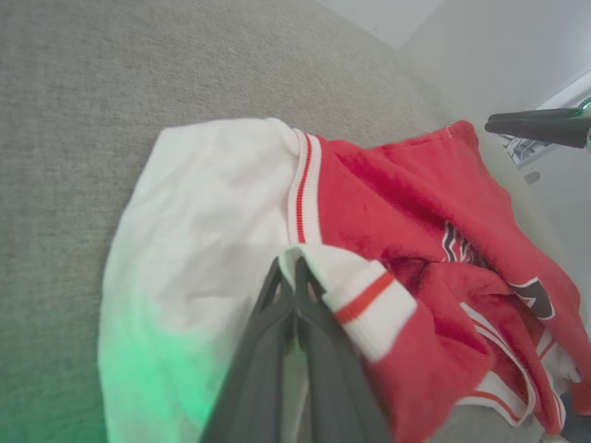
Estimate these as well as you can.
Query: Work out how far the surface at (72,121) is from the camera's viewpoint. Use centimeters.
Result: 9.8 cm
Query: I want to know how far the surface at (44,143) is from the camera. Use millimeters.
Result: 91 mm
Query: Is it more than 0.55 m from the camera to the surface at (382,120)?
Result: no
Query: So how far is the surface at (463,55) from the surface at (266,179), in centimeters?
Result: 87.0 cm
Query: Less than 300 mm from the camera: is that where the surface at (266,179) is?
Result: yes
